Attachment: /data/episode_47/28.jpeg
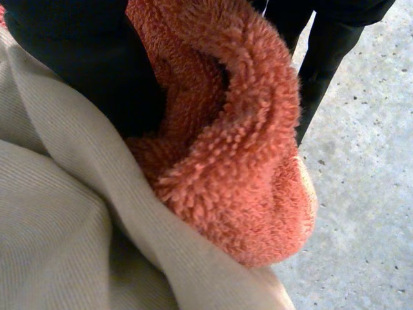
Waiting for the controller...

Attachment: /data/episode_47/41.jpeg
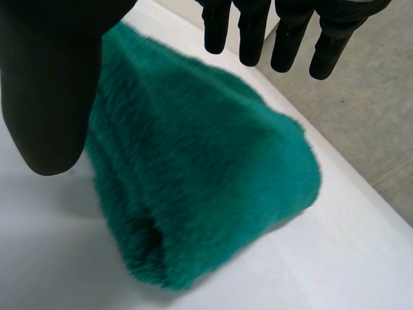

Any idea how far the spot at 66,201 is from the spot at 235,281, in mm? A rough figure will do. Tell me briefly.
102 mm or so.
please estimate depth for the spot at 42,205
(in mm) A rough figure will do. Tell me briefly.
116 mm from the camera.
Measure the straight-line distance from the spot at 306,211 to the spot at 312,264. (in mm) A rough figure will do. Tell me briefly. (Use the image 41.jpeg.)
Looks like 71 mm.
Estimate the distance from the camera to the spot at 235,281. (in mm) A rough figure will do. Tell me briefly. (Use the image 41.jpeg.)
Depth: 146 mm.
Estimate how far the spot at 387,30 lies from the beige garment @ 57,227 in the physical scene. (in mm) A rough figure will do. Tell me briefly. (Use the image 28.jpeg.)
Estimated: 646 mm.
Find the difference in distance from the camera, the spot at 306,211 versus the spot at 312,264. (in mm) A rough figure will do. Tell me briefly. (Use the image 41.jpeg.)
Estimated 62 mm.
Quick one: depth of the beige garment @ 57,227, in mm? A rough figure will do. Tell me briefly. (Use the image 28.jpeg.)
About 67 mm.
